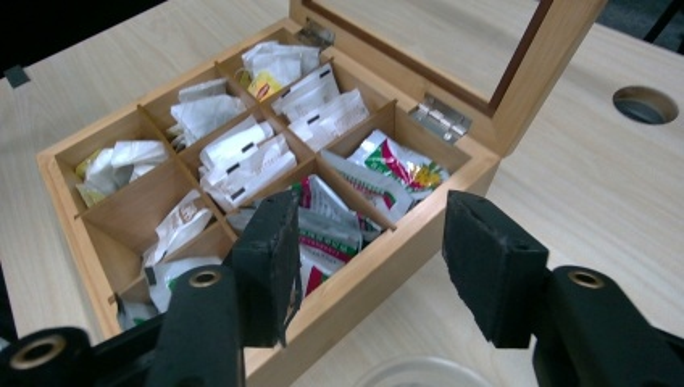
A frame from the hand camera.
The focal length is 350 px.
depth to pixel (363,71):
26.3 centimeters.
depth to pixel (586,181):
27.8 centimeters.
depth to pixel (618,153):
28.8 centimeters.
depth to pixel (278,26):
30.8 centimeters.
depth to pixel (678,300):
22.4 centimeters.
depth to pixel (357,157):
23.8 centimeters.
